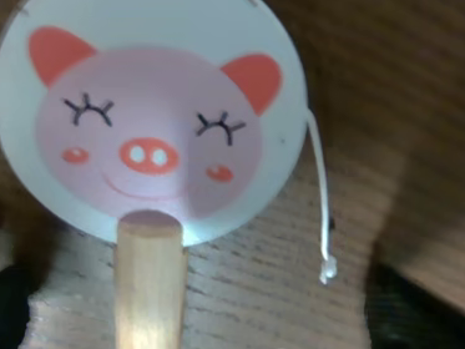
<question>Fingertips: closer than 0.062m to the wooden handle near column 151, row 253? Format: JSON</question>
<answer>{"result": true}</answer>
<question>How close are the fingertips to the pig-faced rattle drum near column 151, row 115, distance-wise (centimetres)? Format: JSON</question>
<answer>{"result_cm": 5.0}</answer>
